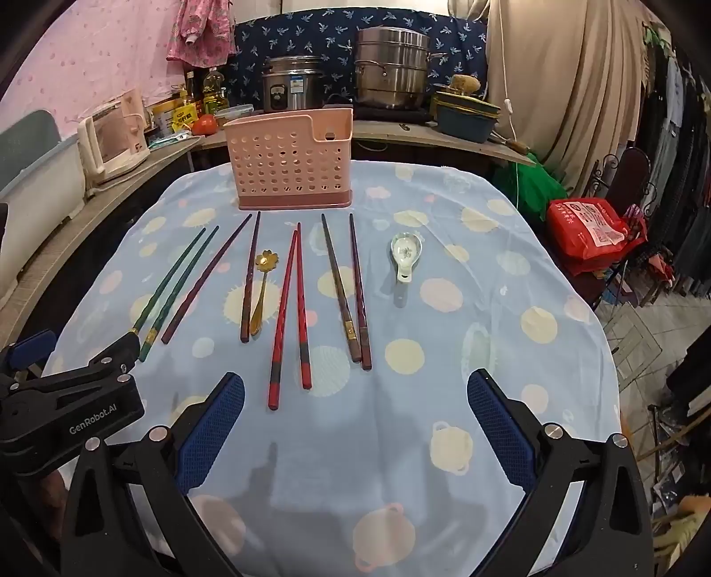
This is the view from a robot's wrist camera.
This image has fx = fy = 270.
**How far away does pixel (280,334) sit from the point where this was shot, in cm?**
24.1 centimetres

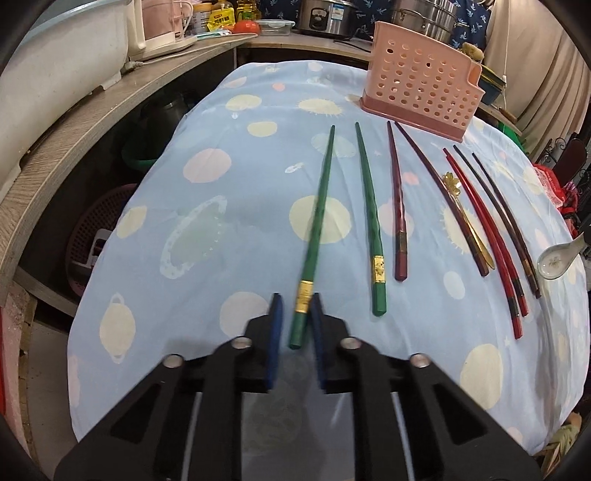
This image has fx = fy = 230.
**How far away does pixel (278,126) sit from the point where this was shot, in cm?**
23.8 centimetres

